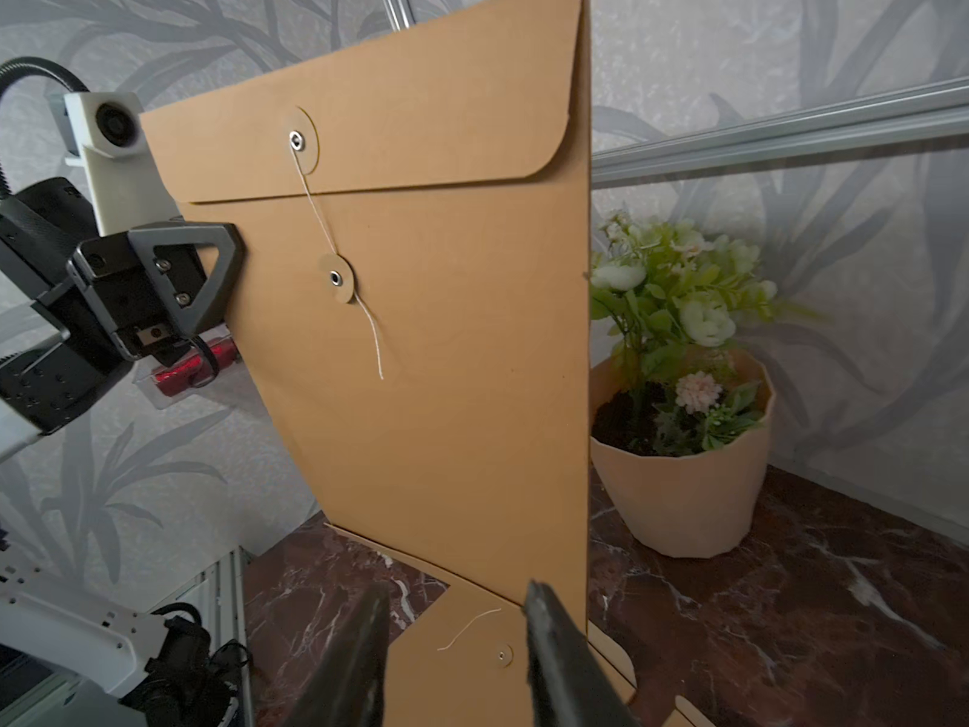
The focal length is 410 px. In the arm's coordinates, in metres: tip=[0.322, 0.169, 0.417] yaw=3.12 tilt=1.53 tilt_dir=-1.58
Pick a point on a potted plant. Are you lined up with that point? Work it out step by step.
Potted plant: pixel (686, 385)
Going straight down, the gripper lands: below the image
Offset right in the image ≈ 0.178 m
Offset up in the image ≈ 0.312 m
Image right, in the arm's axes = (cos(yaw), sin(yaw)) = (cos(3.12), sin(3.12)) = (-1.000, 0.022)
Image up, in the arm's axes = (-sin(yaw), cos(yaw)) = (-0.022, -1.000)
Move = offset right · image right + offset up · image up = 0.178 · (-1.000, 0.022) + 0.312 · (-0.022, -1.000) = (-0.185, -0.308) m
Goal = tip + move = (0.322, 0.169) + (-0.185, -0.308) = (0.137, -0.139) m
Length of the move = √((-0.185)² + (-0.308)²) = 0.359 m
Lined up (within 0.02 m)? 0.359 ≥ 0.02, so no
